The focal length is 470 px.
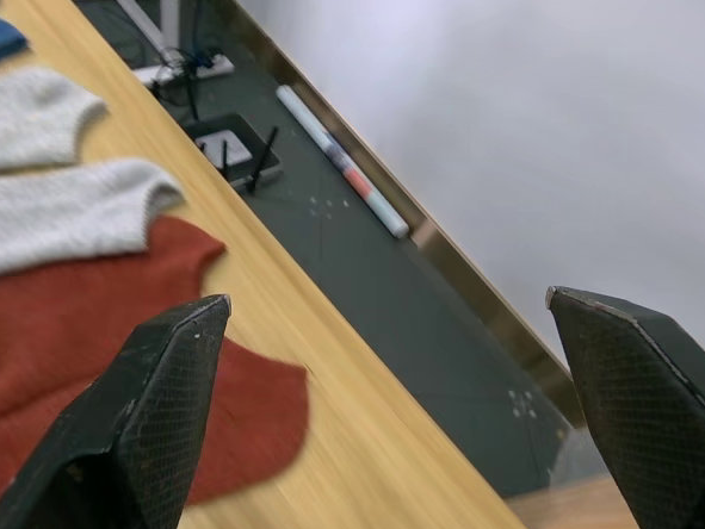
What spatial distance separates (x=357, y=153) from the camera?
4.370 feet

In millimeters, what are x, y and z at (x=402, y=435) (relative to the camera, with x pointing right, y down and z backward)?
(33, 112, -309)

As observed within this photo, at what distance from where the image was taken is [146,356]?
0.070 m

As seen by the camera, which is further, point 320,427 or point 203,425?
point 320,427

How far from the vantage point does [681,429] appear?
0.208 feet

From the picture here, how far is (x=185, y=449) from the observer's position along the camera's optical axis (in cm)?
7.8

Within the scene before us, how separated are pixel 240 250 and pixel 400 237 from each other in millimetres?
994

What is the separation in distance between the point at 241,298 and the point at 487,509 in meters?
0.212

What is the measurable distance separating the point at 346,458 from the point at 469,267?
0.958 m

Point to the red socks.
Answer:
(76, 363)

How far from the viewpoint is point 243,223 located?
36.0cm

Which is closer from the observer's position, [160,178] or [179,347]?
[179,347]

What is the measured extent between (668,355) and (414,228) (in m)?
1.224

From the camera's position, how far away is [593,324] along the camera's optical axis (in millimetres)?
87

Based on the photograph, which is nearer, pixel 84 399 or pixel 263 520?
pixel 84 399

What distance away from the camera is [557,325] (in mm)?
103

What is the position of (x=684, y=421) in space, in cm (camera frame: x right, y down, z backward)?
(4.5, 2.1, -6.3)

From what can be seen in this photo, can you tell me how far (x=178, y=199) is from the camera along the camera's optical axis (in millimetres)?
350
